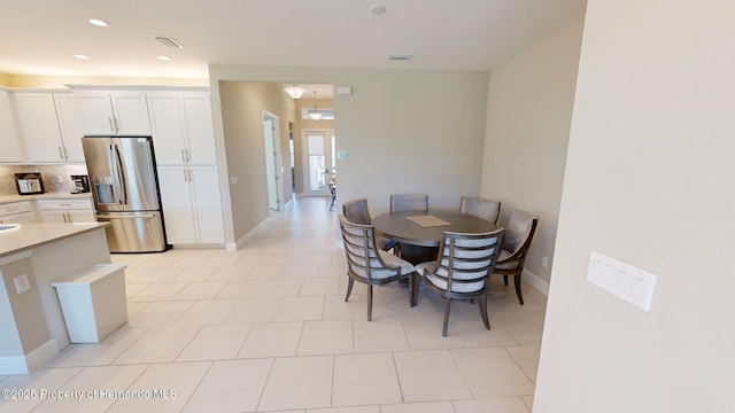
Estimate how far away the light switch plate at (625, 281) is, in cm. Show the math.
Edges: (587, 268), (653, 294)
True size ~ 21.3 cm
Size in the image = sqrt((653 - 587)**2 + (294 - 268)**2) = 71 px
Focal length ~ 280 px
Distance = focal length * true size / size in the image = 280 * 21.3 / 71 = 84.0 cm
